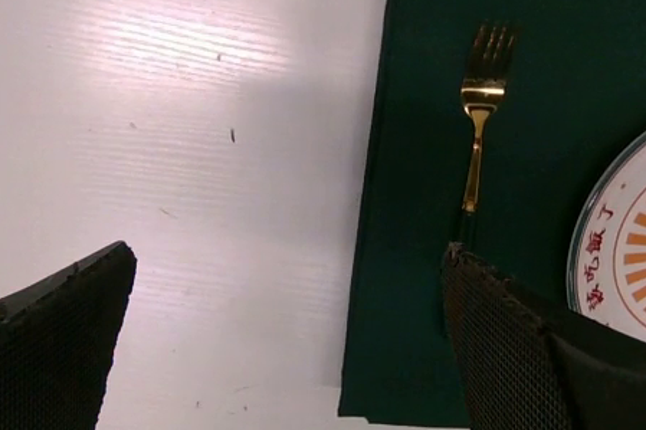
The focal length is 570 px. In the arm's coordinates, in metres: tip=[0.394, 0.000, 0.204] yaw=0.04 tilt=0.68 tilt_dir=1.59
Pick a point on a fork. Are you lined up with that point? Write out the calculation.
Fork: pixel (494, 45)
Where the gripper would land if it went straight down: (291, 152)
Error right in the image ≈ 0.114 m
Error up in the image ≈ 0.063 m
Image right, in the arm's axes = (cos(yaw), sin(yaw)) = (cos(0.04), sin(0.04)) = (0.999, 0.040)
Image up, in the arm's axes = (-sin(yaw), cos(yaw)) = (-0.040, 0.999)
Move = error right * image right + error up * image up = 0.114 * (0.999, 0.040) + 0.063 * (-0.040, 0.999) = (0.111, 0.067) m
Goal = tip + move = (0.394, 0.000) + (0.111, 0.067) = (0.505, 0.067) m
Length of the move = sqrt(0.111^2 + 0.067^2) = 0.130 m
Lined up (within 0.02 m)? 0.130 >= 0.02, so no
